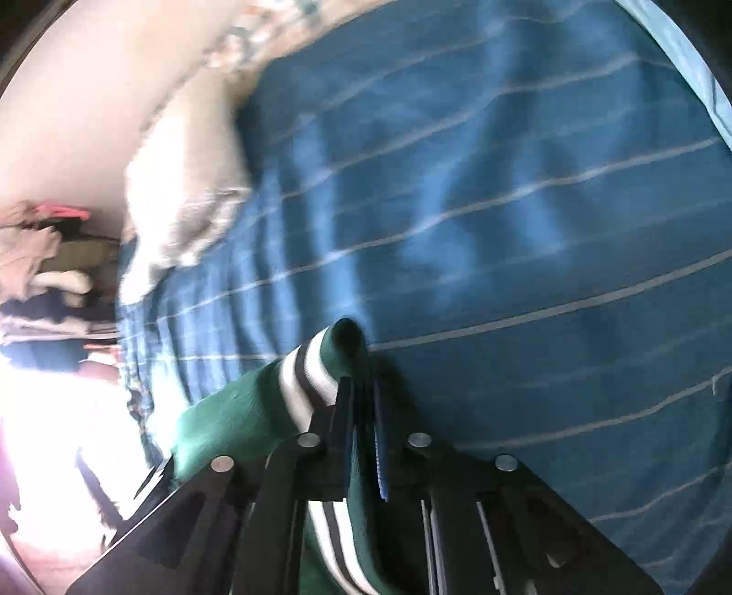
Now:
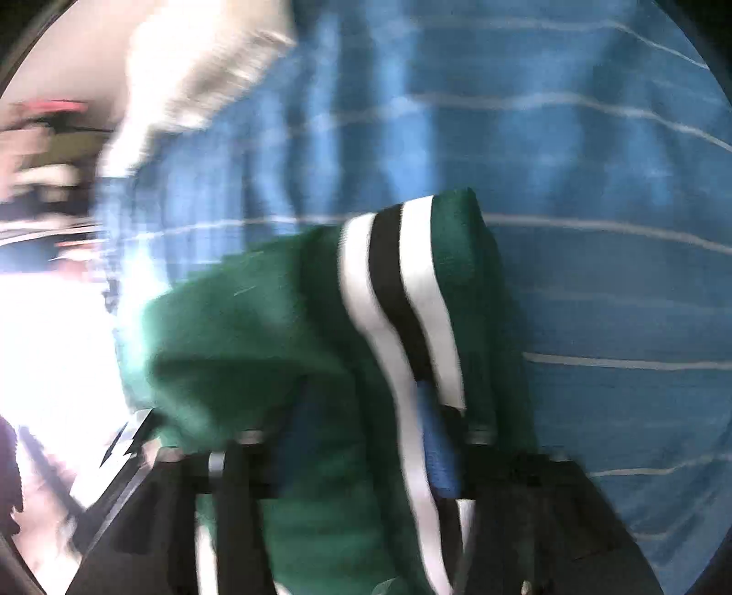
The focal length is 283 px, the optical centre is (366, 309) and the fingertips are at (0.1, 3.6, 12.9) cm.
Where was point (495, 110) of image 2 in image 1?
[400, 242]
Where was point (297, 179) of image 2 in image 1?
[272, 325]
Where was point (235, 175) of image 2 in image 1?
[227, 318]
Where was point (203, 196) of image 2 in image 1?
[206, 333]
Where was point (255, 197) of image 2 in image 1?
[245, 339]
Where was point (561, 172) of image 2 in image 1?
[458, 286]
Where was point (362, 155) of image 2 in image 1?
[312, 303]
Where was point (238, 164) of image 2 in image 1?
[228, 308]
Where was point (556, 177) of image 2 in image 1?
[453, 292]
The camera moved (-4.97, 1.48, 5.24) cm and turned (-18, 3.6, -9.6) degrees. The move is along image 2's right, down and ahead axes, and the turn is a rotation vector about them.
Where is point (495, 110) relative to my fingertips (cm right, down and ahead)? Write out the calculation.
Same point in image 1: (400, 242)
Lens distortion: too large to triangulate
Depth ~ 12.0 cm
Right of the camera ~ 7.4 cm
Down from the camera ~ -11.5 cm
From the fingertips = (right, down, depth) - fingertips = (7.4, -11.5, 12.0) - (0.1, 3.6, 12.9) = (7.3, -15.1, -0.9) cm
Is that point where the fingertips would close? no
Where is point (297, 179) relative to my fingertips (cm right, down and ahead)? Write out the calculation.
Same point in image 1: (272, 325)
Lens distortion: noticeable, but triangulation still works here
With the camera's turn undone = (272, 325) rotated by (18, -3.6, 9.6) degrees = (254, 215)
Disparity in x = 254 - 297 = -43 px
Pixels from centre = 254 - 366 = -112 px
Depth = (focal length * move right - pixels from centre * move ahead) / disparity = (283 * (-4.97) - (-112) * 5.24) / (-43) = (-1406.51 - (-586.88)) / (-43) = -819.63 / (-43) = 19.1 cm
Right of the camera ~ -5.2 cm
Down from the camera ~ -9.7 cm
From the fingertips = (right, down, depth) - fingertips = (-5.2, -9.7, 19.1) - (0.1, 3.6, 12.9) = (-5.3, -13.3, 6.2) cm
Is that point where the fingertips would close? no
